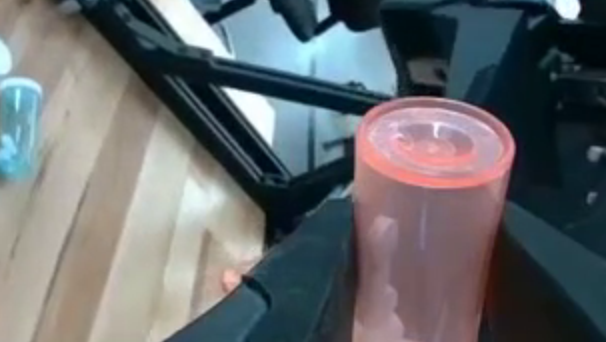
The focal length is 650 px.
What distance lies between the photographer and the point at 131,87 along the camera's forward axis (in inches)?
23.44

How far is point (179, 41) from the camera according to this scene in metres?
0.607

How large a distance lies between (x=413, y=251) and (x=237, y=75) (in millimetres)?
531

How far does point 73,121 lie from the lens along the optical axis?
510mm

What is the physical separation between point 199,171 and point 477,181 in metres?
0.572

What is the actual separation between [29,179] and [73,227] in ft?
0.147

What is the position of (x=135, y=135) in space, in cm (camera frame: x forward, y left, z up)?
(57.4, 14.3, 3.2)

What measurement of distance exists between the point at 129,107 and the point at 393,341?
0.512 m

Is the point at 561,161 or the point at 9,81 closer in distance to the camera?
the point at 561,161

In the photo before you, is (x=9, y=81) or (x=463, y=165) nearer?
(x=463, y=165)

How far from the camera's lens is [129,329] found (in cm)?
48.3

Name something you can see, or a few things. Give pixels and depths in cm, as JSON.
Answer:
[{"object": "pink medicine bottle", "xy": [427, 257], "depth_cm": 9.4}]

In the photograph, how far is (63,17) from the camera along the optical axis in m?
0.544

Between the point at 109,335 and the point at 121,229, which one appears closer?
the point at 109,335

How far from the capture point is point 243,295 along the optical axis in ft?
0.239

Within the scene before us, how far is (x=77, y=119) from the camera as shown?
0.516 meters

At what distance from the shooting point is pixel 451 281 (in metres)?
0.097

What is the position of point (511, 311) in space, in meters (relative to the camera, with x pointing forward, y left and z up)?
(0.088, -0.029, -0.019)
